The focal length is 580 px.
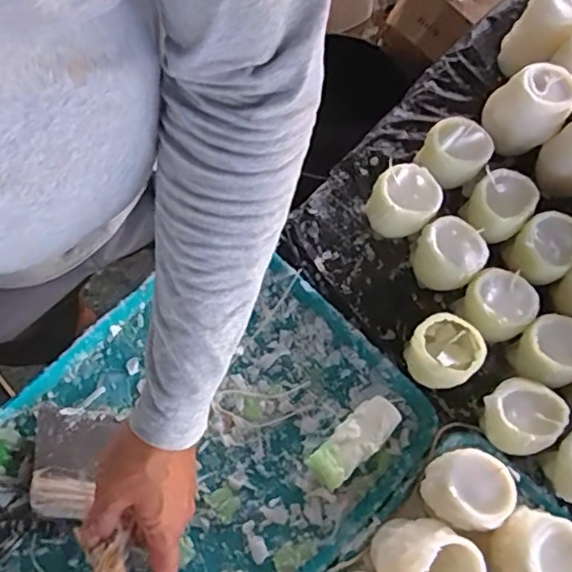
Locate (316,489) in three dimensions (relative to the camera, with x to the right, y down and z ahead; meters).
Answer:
(0.031, 0.211, 0.603)

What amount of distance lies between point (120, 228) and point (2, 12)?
1.100 feet

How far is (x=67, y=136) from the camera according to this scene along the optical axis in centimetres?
31.0

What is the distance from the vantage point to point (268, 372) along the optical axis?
2.092 feet

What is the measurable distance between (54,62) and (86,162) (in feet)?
0.230

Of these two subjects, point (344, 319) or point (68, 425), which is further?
point (344, 319)

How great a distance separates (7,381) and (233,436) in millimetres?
835

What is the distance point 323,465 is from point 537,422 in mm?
216

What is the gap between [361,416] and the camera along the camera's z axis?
60.3 centimetres

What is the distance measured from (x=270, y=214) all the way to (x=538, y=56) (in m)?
0.482

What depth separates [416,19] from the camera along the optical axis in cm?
108.8

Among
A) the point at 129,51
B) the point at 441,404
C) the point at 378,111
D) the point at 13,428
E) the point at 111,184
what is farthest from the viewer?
the point at 378,111

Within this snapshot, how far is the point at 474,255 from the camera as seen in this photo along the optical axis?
0.630 metres

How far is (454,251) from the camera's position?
2.077 feet

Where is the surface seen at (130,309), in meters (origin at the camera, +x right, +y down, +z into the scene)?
(-0.172, 0.026, 0.635)

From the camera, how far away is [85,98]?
0.304 m

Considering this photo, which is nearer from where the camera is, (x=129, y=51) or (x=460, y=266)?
(x=129, y=51)

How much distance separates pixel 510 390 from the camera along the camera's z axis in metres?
0.597

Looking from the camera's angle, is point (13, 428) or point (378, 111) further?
point (378, 111)

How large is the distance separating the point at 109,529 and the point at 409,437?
33.4 centimetres

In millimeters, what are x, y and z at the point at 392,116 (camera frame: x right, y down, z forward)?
(132, -212, 745)

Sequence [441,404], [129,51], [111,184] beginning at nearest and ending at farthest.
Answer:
[129,51] < [111,184] < [441,404]

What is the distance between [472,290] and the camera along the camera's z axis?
62.6 centimetres
